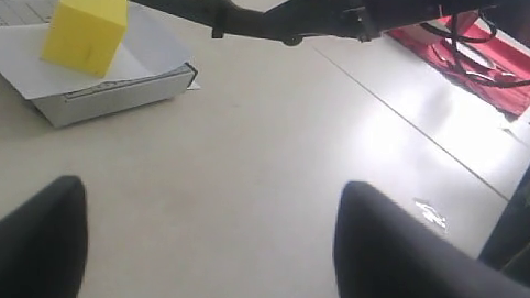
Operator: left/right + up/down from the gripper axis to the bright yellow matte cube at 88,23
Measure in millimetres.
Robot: Aligning the claw with the bright yellow matte cube at 88,23 in the end effector's frame takes 105 millimetres to the left and 35 millimetres down.
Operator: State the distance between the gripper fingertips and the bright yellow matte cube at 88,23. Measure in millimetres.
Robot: From the end effector fingertips to the bright yellow matte cube at 88,23 it is 373 millimetres.
